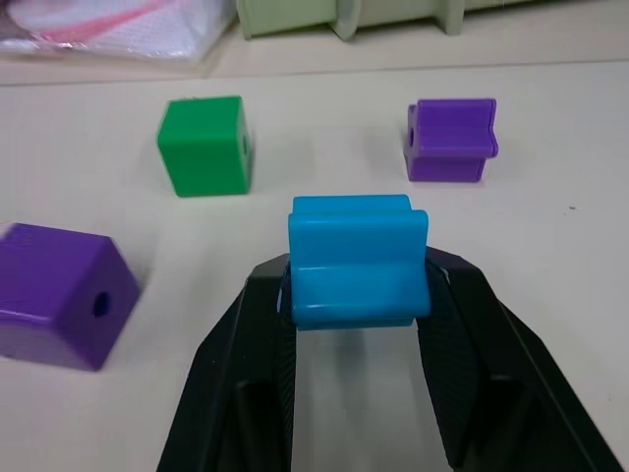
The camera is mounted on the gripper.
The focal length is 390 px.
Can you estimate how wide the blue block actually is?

3.0 centimetres

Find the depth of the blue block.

8.5 centimetres

